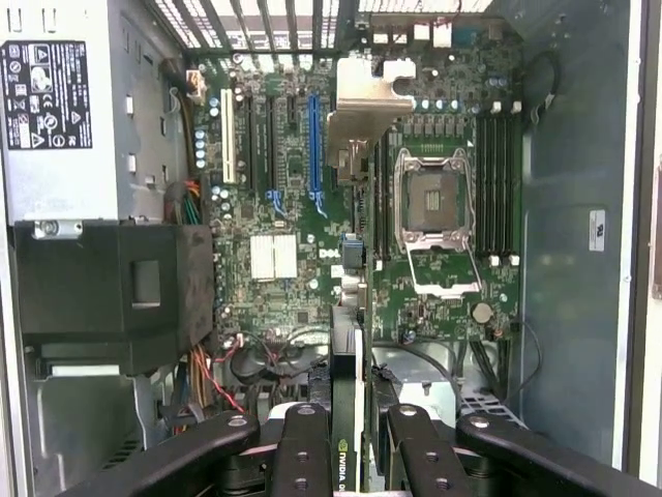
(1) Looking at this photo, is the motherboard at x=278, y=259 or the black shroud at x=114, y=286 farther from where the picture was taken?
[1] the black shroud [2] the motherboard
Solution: 2
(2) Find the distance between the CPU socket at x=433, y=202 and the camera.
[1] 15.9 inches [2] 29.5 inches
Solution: 1
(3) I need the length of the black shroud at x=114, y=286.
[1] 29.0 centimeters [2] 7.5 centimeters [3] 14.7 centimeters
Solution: 3
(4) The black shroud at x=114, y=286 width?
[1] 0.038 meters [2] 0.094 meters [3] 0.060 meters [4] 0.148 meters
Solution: 2
